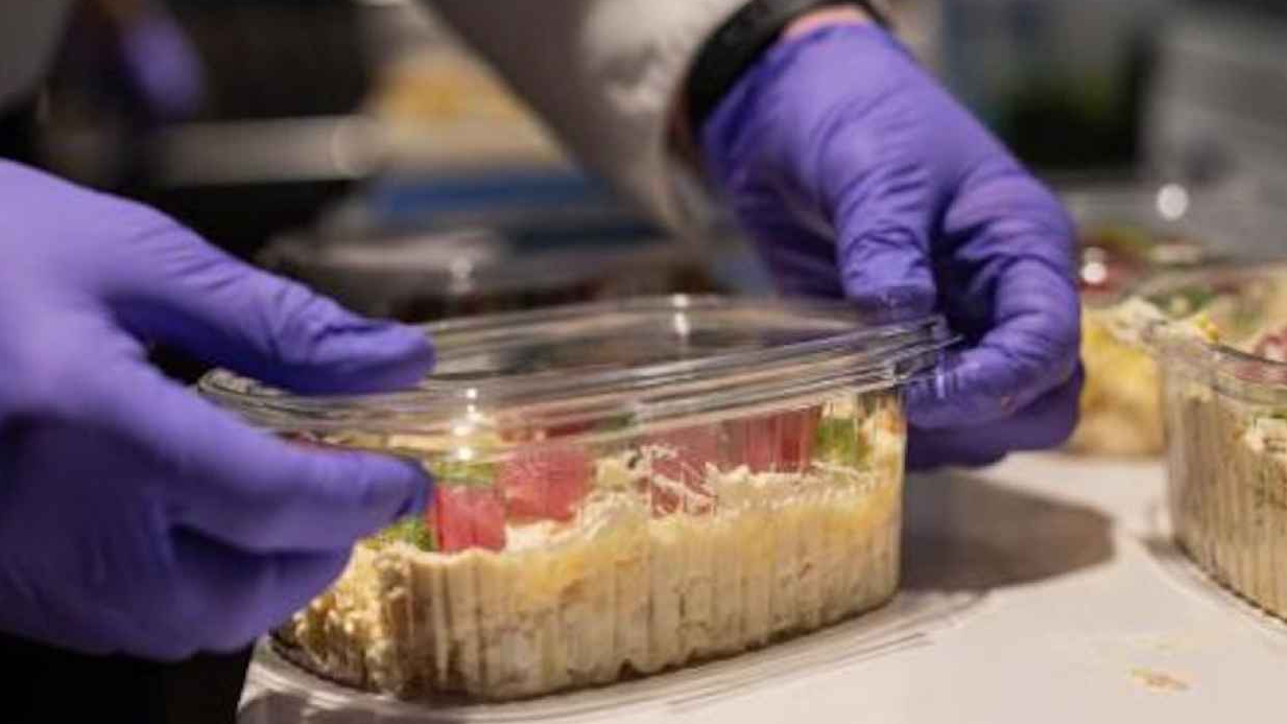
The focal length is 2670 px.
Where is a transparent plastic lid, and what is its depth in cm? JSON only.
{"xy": [613, 371], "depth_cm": 60.3}
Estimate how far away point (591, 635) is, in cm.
60.1
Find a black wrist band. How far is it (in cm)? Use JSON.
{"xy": [760, 33], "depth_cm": 77.8}
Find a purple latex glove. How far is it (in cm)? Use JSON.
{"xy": [49, 394], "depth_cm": 53.4}
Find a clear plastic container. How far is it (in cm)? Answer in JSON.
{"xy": [618, 493], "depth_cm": 60.0}
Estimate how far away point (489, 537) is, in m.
0.59
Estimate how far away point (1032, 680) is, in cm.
60.3
